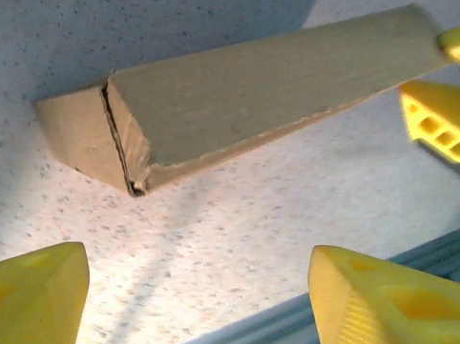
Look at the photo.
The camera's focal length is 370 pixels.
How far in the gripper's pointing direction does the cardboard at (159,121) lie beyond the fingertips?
about 3 centimeters
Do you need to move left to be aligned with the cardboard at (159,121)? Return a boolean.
true
